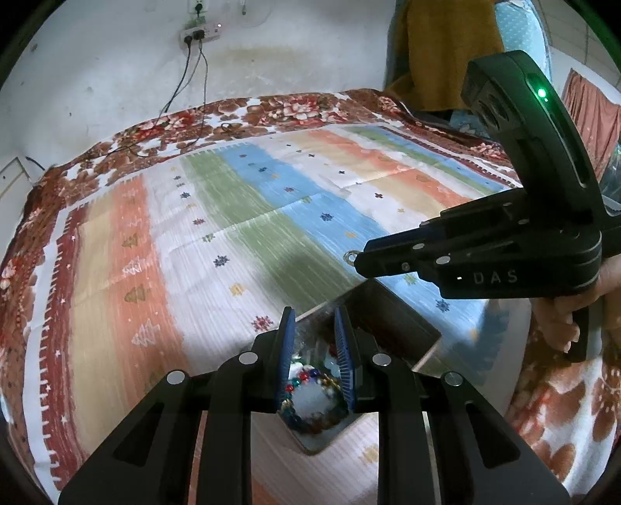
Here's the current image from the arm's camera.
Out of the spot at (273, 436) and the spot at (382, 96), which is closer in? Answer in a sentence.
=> The nearer to the camera, of the spot at (273, 436) and the spot at (382, 96), is the spot at (273, 436).
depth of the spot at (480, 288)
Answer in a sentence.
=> The distance from the camera to the spot at (480, 288) is 3.3 in.
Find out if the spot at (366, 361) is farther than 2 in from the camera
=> yes
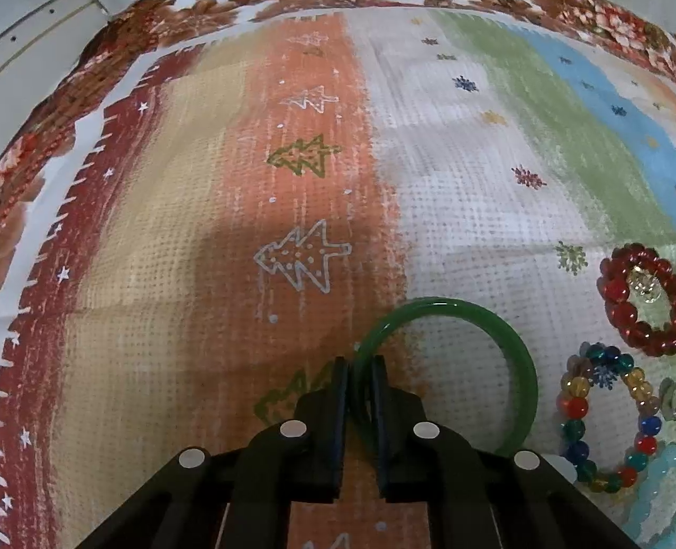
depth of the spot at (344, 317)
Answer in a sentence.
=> The distance from the camera to the spot at (344, 317) is 5.0 in.
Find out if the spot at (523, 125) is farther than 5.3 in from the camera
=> yes
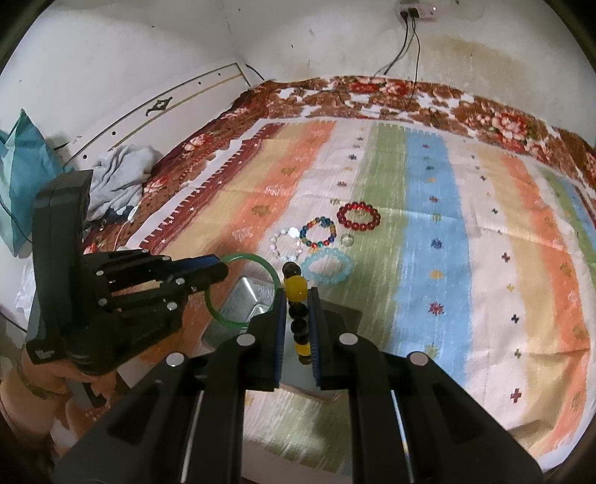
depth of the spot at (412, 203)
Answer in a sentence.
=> The distance from the camera to the spot at (412, 203) is 15.2 in.
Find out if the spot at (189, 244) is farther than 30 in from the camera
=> no
